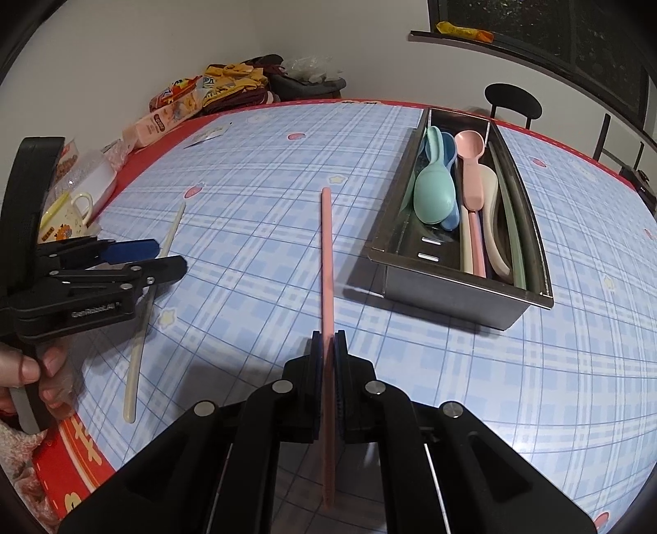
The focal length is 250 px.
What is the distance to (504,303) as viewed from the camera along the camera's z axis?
0.10 metres

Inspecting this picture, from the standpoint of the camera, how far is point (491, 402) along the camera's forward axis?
9.6 cm

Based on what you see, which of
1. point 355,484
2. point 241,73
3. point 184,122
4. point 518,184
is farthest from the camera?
point 241,73

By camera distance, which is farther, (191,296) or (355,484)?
(191,296)

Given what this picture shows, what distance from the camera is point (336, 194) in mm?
213

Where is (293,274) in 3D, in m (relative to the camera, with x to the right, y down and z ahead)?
(-0.022, 0.001, 0.164)

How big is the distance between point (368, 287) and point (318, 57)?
3.469 feet

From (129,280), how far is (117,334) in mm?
74

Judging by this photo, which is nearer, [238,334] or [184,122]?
[238,334]

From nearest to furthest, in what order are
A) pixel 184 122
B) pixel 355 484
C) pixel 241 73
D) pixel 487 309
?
pixel 355 484
pixel 487 309
pixel 184 122
pixel 241 73

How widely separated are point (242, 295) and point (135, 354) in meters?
0.10

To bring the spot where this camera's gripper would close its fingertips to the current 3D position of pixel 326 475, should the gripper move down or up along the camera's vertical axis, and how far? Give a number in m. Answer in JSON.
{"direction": "down", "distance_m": 0.057}

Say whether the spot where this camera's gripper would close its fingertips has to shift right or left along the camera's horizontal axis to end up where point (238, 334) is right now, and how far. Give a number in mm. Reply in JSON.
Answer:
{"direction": "left", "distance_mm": 54}

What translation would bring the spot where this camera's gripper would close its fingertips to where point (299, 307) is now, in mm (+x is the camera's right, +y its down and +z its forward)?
(-17, -16, 19)

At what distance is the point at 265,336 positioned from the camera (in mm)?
139

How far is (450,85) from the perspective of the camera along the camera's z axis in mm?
785

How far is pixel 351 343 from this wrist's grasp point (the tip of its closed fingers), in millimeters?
12

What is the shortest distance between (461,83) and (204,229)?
3.908ft

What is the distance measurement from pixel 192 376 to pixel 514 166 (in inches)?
11.13

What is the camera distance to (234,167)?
280 mm

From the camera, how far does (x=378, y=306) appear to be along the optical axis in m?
0.14

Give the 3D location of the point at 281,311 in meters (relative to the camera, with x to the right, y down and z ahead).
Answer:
(-0.027, 0.023, 0.148)

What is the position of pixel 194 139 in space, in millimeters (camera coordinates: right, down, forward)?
(-268, -270, 407)

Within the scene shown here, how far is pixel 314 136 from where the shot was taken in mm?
309

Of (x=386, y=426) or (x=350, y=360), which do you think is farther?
(x=350, y=360)

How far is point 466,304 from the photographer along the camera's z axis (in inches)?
4.52

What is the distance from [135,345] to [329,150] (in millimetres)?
278
